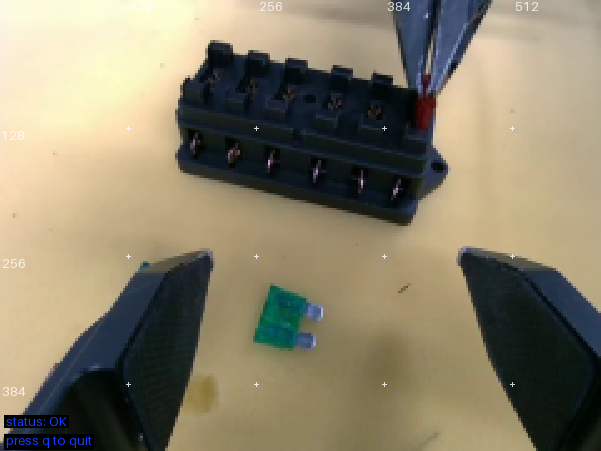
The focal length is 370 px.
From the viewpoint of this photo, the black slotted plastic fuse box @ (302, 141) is 13 cm away.
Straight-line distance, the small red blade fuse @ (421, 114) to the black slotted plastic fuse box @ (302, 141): 4 cm.
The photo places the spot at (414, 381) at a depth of 11 cm.
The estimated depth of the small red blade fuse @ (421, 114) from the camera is 12 cm.
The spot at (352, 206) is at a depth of 14 cm.
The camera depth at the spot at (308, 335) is 11 cm.
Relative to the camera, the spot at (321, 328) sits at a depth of 12 cm.
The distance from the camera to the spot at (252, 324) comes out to 12 cm.
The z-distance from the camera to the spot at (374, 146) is 12 cm.
